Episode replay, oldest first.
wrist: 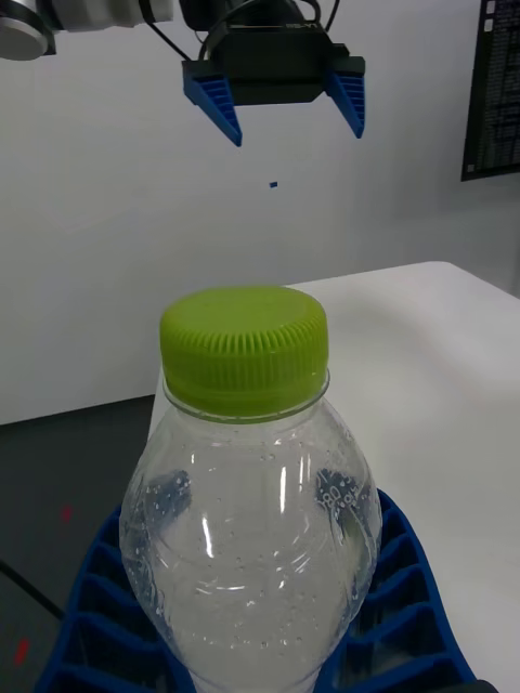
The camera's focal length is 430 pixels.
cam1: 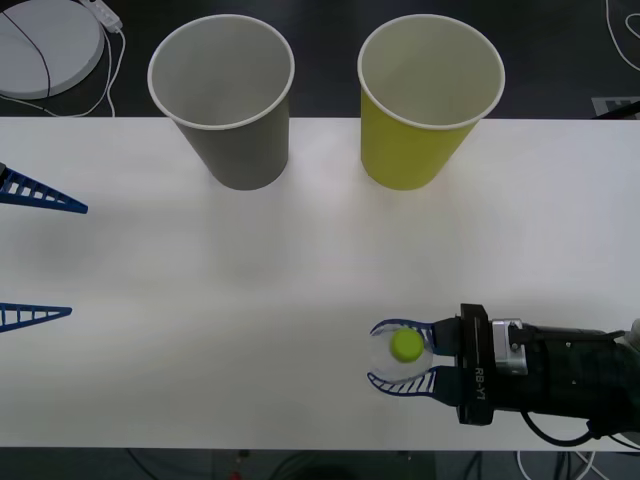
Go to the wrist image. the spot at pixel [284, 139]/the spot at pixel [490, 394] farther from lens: the spot at pixel [284, 139]
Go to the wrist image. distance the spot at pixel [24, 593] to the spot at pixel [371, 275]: 1233 mm
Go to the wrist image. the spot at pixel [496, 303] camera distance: 704 mm
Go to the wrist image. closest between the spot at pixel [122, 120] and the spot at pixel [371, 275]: the spot at pixel [371, 275]
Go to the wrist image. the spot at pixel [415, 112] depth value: 1564 mm
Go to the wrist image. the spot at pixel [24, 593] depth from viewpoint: 1155 mm
